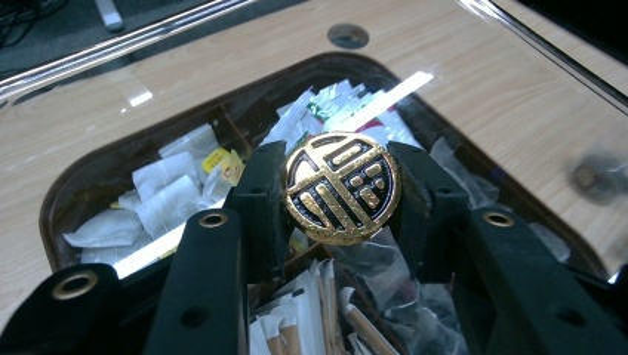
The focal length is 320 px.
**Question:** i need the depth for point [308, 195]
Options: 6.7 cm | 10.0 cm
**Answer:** 10.0 cm

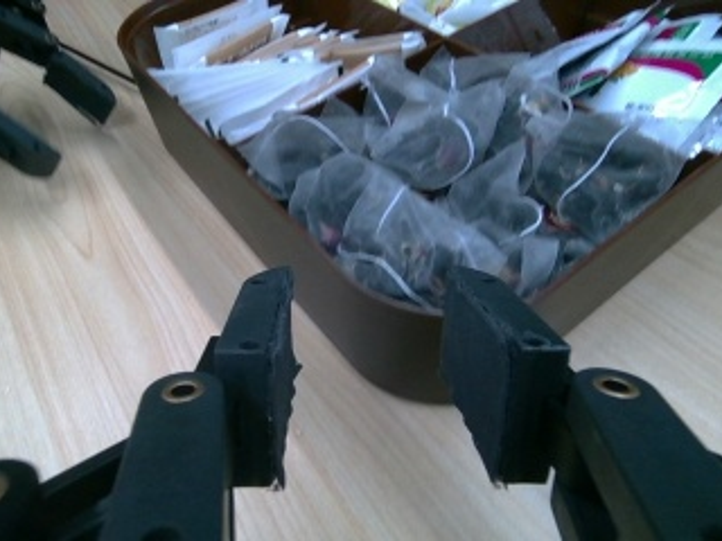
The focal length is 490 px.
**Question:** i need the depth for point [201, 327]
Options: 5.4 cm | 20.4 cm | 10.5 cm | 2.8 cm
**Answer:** 20.4 cm

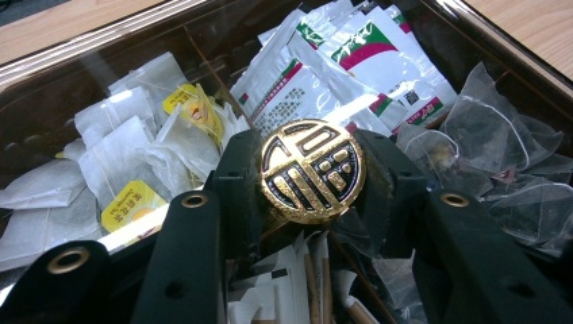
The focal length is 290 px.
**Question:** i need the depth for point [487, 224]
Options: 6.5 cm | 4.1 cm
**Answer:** 6.5 cm

